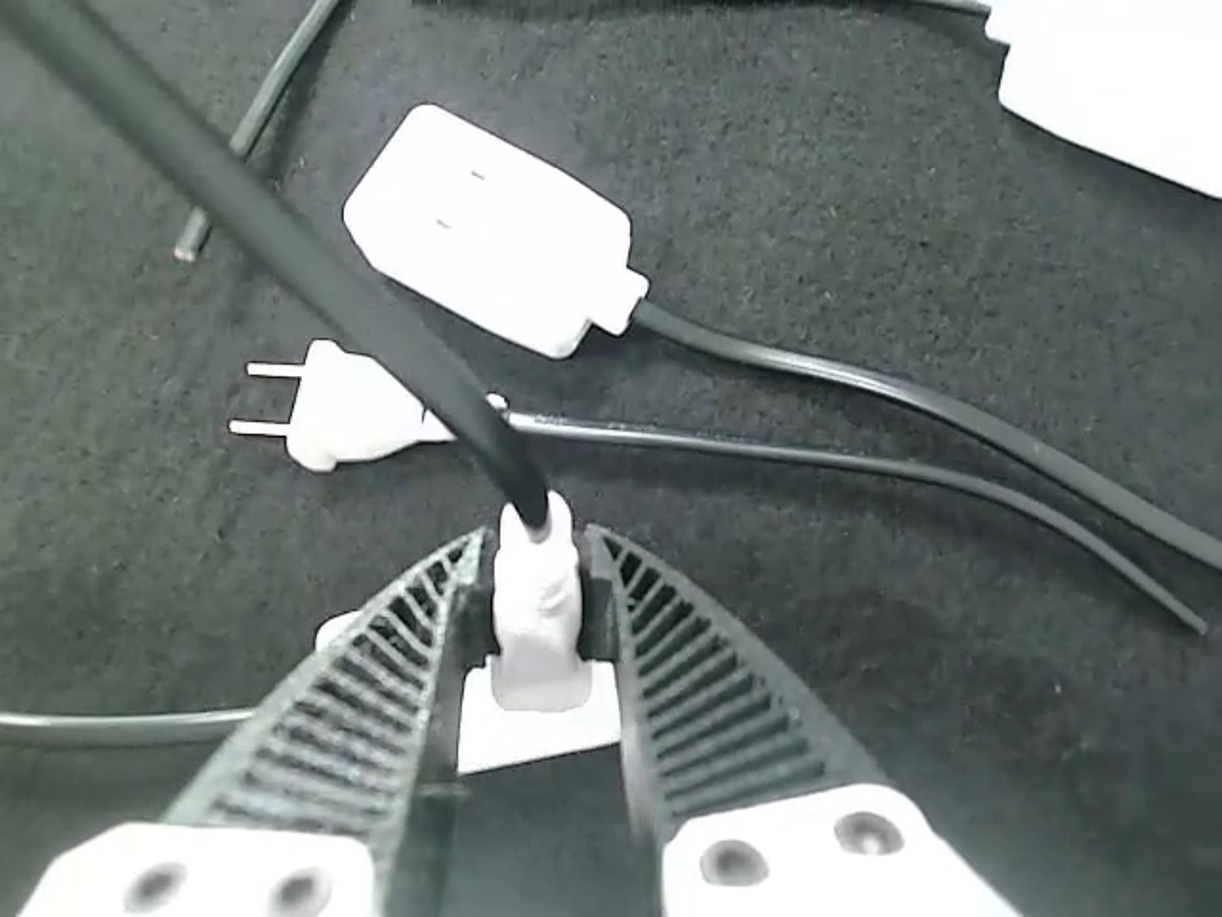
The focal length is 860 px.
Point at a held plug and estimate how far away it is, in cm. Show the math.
Pixel: (535, 600)
Opposite edges: (493, 608), (581, 599)
Apparent span = √((581 − 493)² + (608 − 599)²) = 88 px
True span ≈ 1.2 cm
Depth = focal length × true span / apparent span = 860 × 1.2 / 88 = 11.7 cm
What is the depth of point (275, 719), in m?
0.088
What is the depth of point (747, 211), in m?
0.170
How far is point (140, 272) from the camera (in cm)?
18.0
